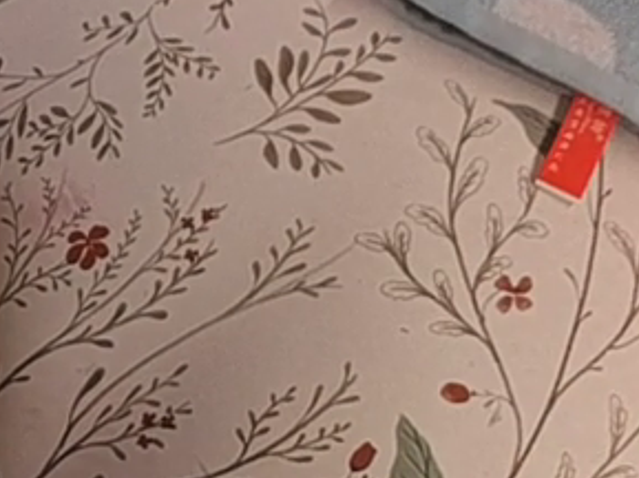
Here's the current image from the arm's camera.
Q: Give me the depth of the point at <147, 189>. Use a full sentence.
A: The point at <147, 189> lies at roughly 22.7 cm from the camera.
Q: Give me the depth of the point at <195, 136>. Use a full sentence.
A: The point at <195, 136> lies at roughly 23.2 cm from the camera.
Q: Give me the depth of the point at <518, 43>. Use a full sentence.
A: The point at <518, 43> lies at roughly 22.2 cm from the camera.
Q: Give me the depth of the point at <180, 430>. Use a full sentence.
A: The point at <180, 430> lies at roughly 20.4 cm from the camera.
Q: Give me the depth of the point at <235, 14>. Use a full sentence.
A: The point at <235, 14> lies at roughly 24.6 cm from the camera.
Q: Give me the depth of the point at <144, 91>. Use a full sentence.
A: The point at <144, 91> lies at roughly 23.8 cm from the camera.
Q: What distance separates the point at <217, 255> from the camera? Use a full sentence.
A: The point at <217, 255> is at a depth of 22.0 cm.
